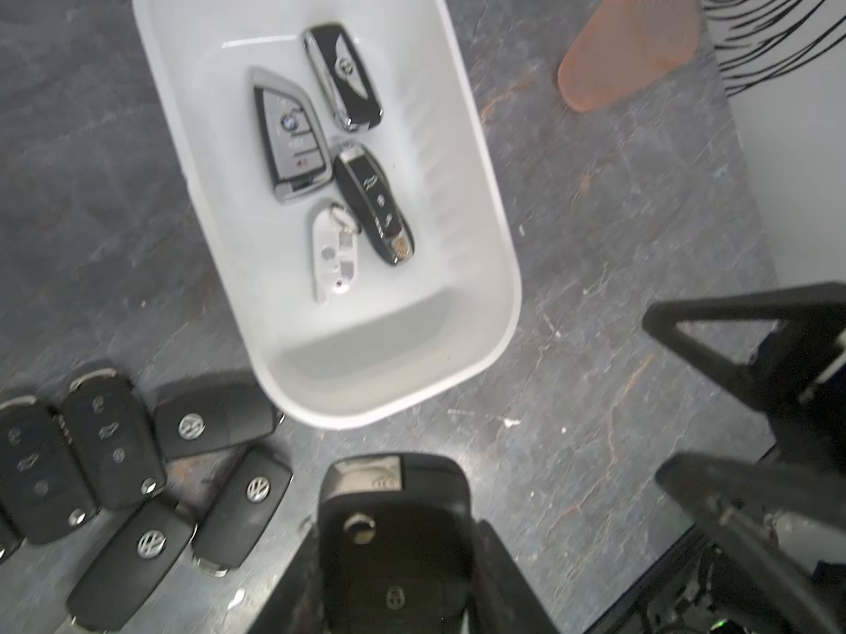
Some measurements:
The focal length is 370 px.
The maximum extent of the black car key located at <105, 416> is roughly 70mm.
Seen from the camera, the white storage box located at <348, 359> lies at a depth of 253mm.
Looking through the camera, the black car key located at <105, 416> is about 192mm away.
